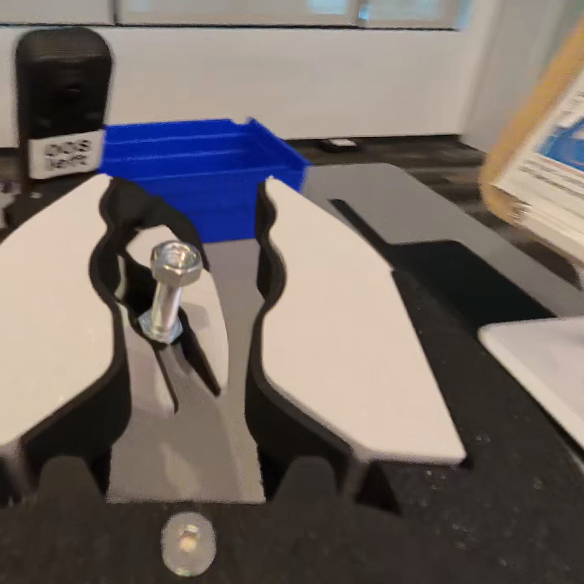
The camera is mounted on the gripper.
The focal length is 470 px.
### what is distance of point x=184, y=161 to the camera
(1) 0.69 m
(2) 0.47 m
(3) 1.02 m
(1) 0.69 m

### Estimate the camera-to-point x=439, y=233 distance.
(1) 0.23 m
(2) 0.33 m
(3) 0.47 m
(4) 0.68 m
(4) 0.68 m

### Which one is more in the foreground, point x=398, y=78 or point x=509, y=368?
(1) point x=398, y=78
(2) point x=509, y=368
(2) point x=509, y=368

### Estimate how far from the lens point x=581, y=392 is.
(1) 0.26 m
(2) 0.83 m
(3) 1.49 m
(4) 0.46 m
(4) 0.46 m

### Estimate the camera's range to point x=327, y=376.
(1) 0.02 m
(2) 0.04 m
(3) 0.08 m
(3) 0.08 m

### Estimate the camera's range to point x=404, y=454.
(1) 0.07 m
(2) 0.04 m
(1) 0.07 m

